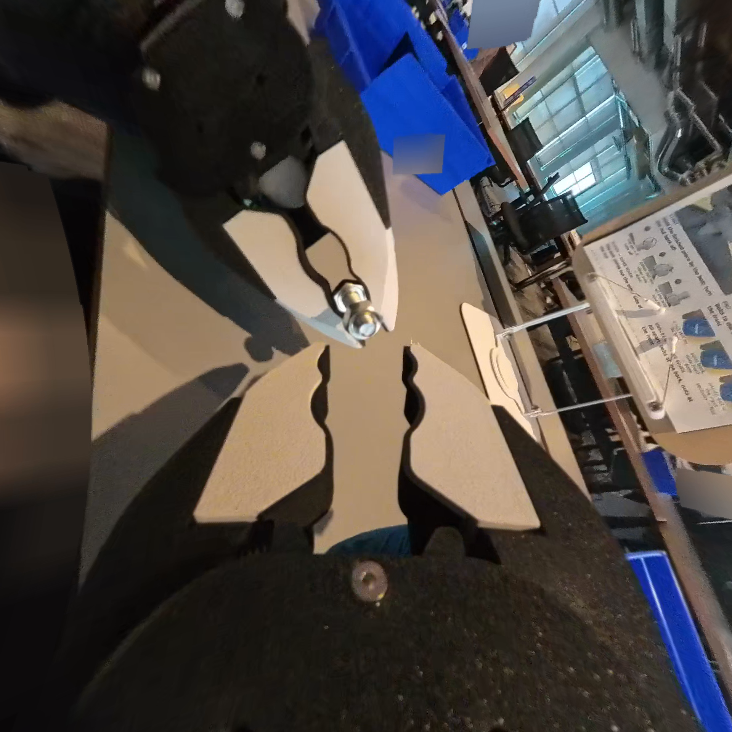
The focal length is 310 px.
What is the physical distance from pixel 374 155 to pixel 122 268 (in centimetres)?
13.7

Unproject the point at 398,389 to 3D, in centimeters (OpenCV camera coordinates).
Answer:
(3.1, 2.2, 28.5)

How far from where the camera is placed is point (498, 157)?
7.534 feet

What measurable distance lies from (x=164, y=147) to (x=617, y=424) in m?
1.845

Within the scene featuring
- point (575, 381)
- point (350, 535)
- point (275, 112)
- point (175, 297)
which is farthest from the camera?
point (575, 381)

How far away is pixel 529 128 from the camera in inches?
153.38

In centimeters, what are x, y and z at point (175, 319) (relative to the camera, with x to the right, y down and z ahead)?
(-10.3, -2.5, 16.6)

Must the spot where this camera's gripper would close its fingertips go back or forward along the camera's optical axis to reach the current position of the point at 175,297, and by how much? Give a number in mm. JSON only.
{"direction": "forward", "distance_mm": 26}

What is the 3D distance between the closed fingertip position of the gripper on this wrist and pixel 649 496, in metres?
1.788

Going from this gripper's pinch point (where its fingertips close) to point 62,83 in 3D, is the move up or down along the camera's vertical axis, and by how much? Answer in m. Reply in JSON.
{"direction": "up", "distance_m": 0.113}

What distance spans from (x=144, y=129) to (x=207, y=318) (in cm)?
8.8

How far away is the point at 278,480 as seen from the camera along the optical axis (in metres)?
0.070

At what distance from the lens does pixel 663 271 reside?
407 millimetres

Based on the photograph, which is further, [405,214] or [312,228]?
[405,214]

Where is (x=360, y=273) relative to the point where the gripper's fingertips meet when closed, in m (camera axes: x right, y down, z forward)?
(-0.003, -0.039, 0.010)

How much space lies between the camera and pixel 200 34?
112mm

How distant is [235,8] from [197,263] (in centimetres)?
11.5

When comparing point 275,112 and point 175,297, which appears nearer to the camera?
point 275,112

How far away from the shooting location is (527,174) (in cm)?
389.1

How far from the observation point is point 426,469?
74 millimetres

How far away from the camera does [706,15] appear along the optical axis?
3835 mm

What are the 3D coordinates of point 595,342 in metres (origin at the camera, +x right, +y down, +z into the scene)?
(1.223, -0.125, 1.637)

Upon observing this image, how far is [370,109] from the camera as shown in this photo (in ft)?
1.313

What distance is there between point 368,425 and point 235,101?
199mm

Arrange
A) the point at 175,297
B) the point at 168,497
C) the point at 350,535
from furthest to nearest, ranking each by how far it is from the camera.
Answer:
the point at 350,535 → the point at 175,297 → the point at 168,497

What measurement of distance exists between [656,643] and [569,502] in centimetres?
2.4

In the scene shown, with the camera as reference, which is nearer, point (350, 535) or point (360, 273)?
point (360, 273)
